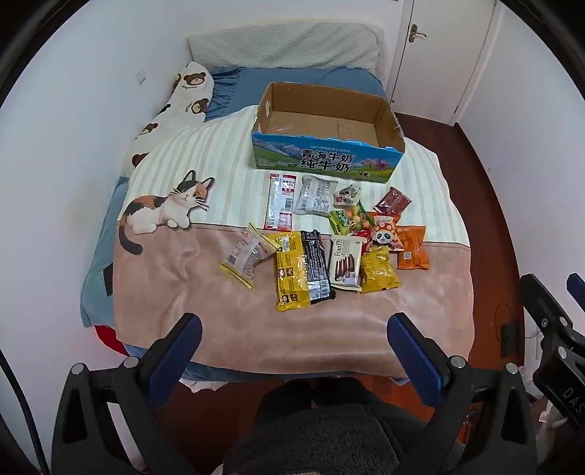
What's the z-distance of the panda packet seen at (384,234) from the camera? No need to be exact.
The depth of the panda packet seen at (384,234) is 49 cm.
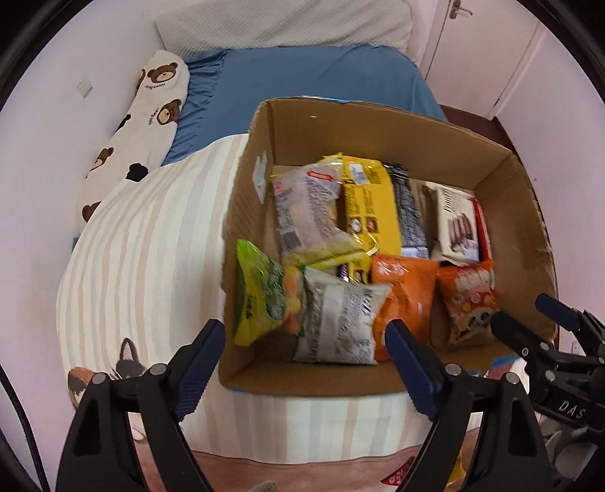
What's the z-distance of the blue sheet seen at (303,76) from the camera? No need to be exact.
The depth of the blue sheet seen at (303,76) is 84 cm.
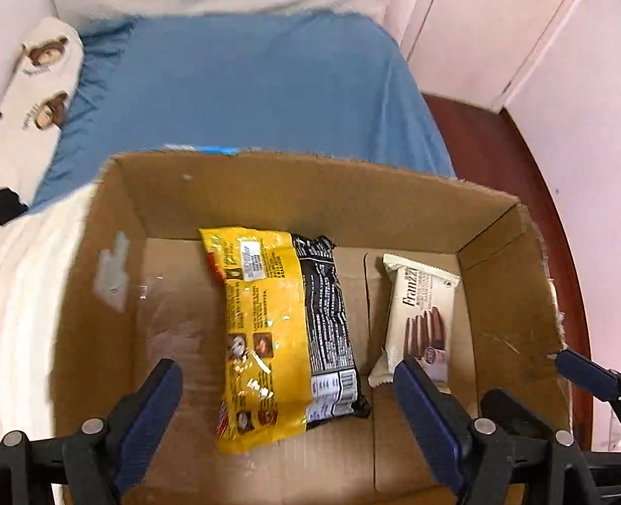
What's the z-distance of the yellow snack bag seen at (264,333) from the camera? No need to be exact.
The depth of the yellow snack bag seen at (264,333) is 21 cm.
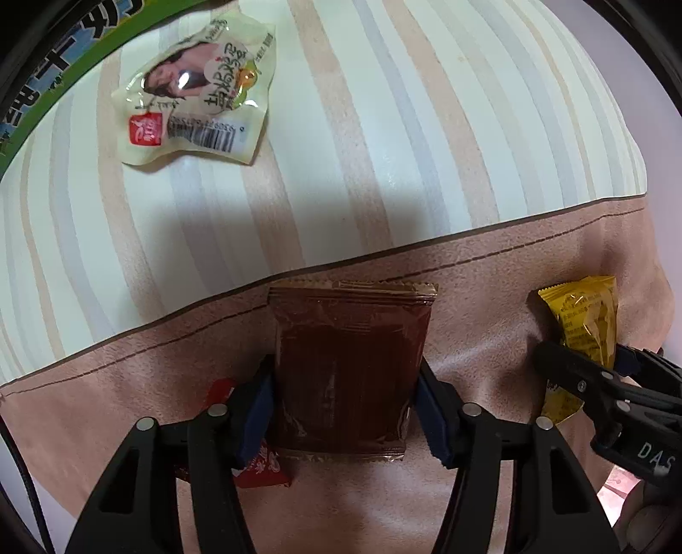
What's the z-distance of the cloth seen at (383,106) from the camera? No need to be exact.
The depth of the cloth seen at (383,106) is 10 cm.
